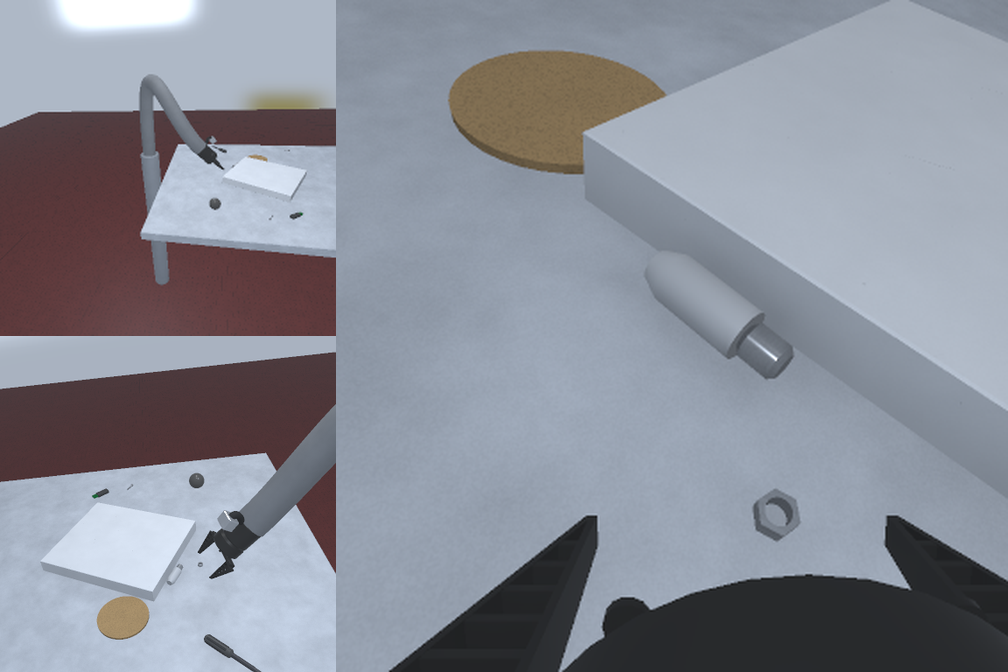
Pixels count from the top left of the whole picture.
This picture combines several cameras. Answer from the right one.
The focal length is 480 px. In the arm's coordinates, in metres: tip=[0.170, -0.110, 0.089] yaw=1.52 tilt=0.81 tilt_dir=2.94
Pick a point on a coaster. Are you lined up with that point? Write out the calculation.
Coaster: pixel (545, 105)
Going straight down, the gripper lands at: (733, 539)
Offset right in the image ≈ -0.074 m
Offset up in the image ≈ 0.169 m
Image right, in the arm's axes = (cos(yaw), sin(yaw)) = (cos(1.52), sin(1.52)) = (0.051, 0.999)
Image up, in the arm's axes = (-sin(yaw), cos(yaw)) = (-0.999, 0.051)
Move = offset right × image right + offset up × image up = -0.074 × (0.051, 0.999) + 0.169 × (-0.999, 0.051) = (-0.173, -0.065) m
Target = tip + move = (0.170, -0.110) + (-0.173, -0.065) = (-0.003, -0.175) m
Length of the move = √((-0.173)² + (-0.065)²) = 0.185 m
Lined up (within 0.02 m)? 0.185 ≥ 0.02, so no
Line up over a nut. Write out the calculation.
Nut: pixel (784, 507)
Going straight down, the gripper lands at: (733, 539)
Offset right in the image ≈ 0.013 m
Offset up in the image ≈ 0.008 m
Image right, in the arm's axes = (cos(yaw), sin(yaw)) = (cos(1.52), sin(1.52)) = (0.051, 0.999)
Image up, in the arm's axes = (-sin(yaw), cos(yaw)) = (-0.999, 0.051)
Move = offset right × image right + offset up × image up = 0.013 × (0.051, 0.999) + 0.008 × (-0.999, 0.051) = (-0.007, 0.013) m
Target = tip + move = (0.170, -0.110) + (-0.007, 0.013) = (0.163, -0.097) m
Length of the move = √((-0.007)² + 0.013²) = 0.015 m
Lined up before moving (within 0.02 m)? 0.015 < 0.02, so yes
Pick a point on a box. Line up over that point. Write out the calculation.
Box: pixel (930, 246)
Going straight down, the gripper lands at: (733, 539)
Offset right in the image ≈ 0.059 m
Offset up in the image ≈ 0.081 m
Image right, in the arm's axes = (cos(yaw), sin(yaw)) = (cos(1.52), sin(1.52)) = (0.051, 0.999)
Image up, in the arm's axes = (-sin(yaw), cos(yaw)) = (-0.999, 0.051)
Move = offset right × image right + offset up × image up = 0.059 × (0.051, 0.999) + 0.081 × (-0.999, 0.051) = (-0.078, 0.063) m
Target = tip + move = (0.170, -0.110) + (-0.078, 0.063) = (0.092, -0.047) m
Length of the move = √((-0.078)² + 0.063²) = 0.100 m
Lined up before moving (within 0.02 m)? 0.100 ≥ 0.02, so no
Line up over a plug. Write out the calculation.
Plug: pixel (717, 314)
Going straight down, the gripper lands at: (733, 539)
Offset right in the image ≈ -0.005 m
Offset up in the image ≈ 0.056 m
Image right, in the arm's axes = (cos(yaw), sin(yaw)) = (cos(1.52), sin(1.52)) = (0.051, 0.999)
Image up, in the arm's axes = (-sin(yaw), cos(yaw)) = (-0.999, 0.051)
Move = offset right × image right + offset up × image up = -0.005 × (0.051, 0.999) + 0.056 × (-0.999, 0.051) = (-0.056, -0.002) m
Target = tip + move = (0.170, -0.110) + (-0.056, -0.002) = (0.114, -0.112) m
Length of the move = √((-0.056)² + (-0.002)²) = 0.056 m
Lined up before moving (within 0.02 m)? 0.056 ≥ 0.02, so no
